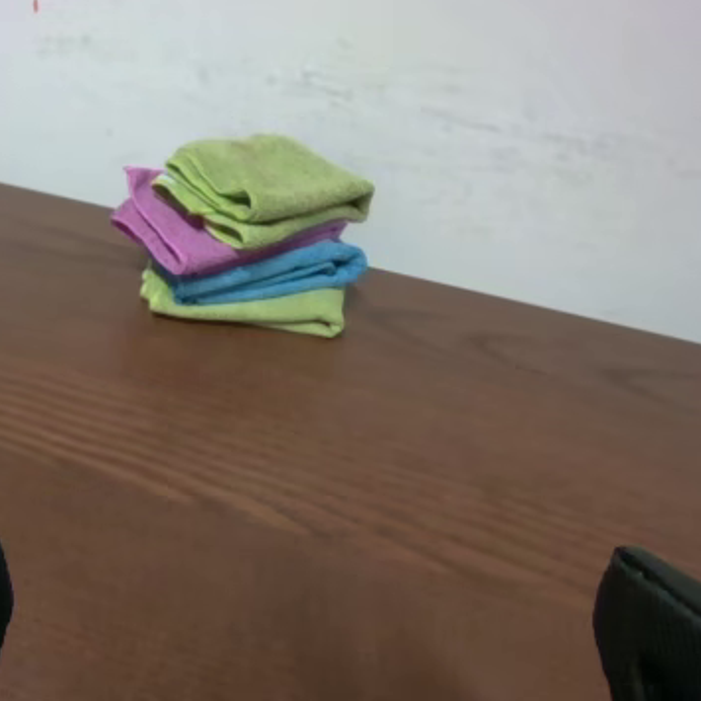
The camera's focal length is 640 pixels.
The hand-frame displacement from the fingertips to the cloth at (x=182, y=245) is 8 cm to the left, 6 cm down and 36 cm forward.
